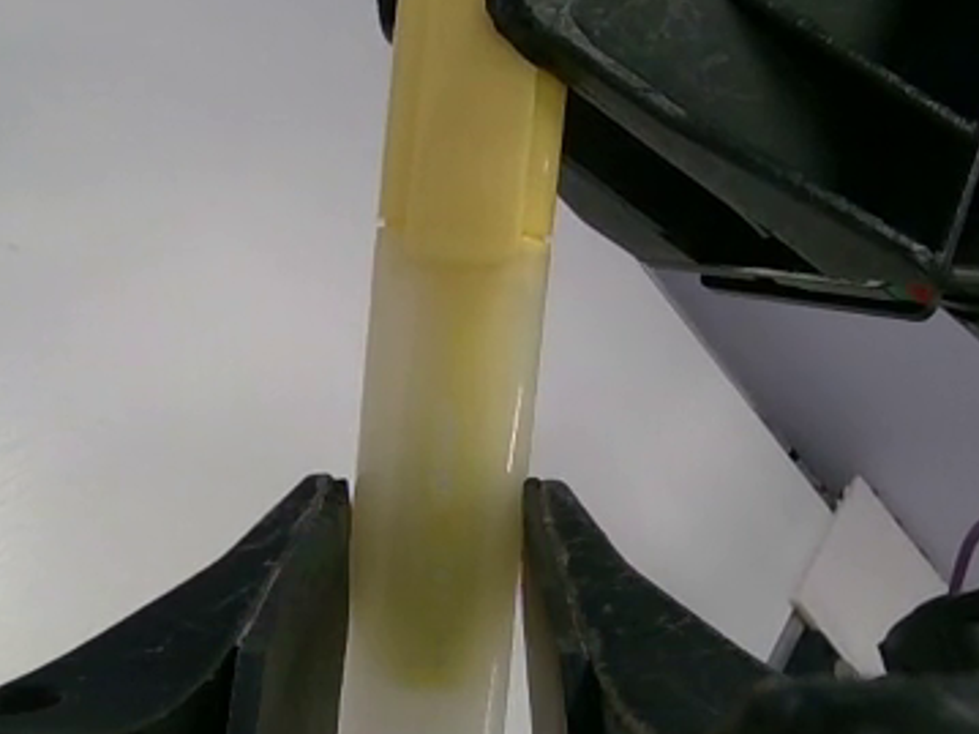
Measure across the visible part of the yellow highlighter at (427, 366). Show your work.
True size ≈ 2.3 cm
Edges: (365, 361), (536, 376)
Size in the image = √((536 − 365)² + (376 − 361)²) = 172 px
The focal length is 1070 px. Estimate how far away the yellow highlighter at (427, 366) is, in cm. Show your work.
Distance from the camera = focal length × true size / size in the image = 1070 × 2.3 / 172 = 14.3 cm
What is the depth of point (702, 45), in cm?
14.3
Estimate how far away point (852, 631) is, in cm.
64.7
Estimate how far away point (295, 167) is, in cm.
53.5
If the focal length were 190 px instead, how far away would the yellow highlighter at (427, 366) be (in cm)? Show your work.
Distance from the camera = focal length × true size / size in the image = 190 × 2.3 / 172 = 2.5 cm
